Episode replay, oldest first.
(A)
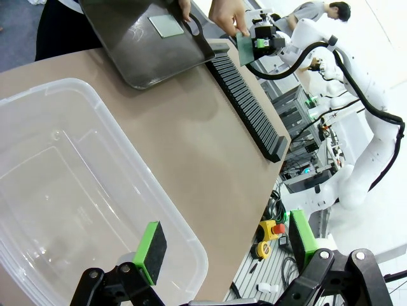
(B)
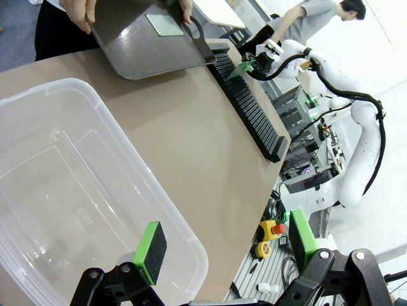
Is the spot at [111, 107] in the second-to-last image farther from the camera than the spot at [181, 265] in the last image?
yes

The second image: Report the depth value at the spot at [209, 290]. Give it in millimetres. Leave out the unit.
414

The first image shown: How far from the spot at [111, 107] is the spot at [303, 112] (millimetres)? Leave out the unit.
2270

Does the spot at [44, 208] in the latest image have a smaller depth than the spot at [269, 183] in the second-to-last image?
yes

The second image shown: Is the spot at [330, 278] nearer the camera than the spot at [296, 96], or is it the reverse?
spot at [330, 278]

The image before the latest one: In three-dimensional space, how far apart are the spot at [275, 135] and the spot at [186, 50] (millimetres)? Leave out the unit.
506

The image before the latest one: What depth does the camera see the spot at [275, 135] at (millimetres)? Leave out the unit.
929

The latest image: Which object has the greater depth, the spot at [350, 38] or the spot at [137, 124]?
spot at [350, 38]

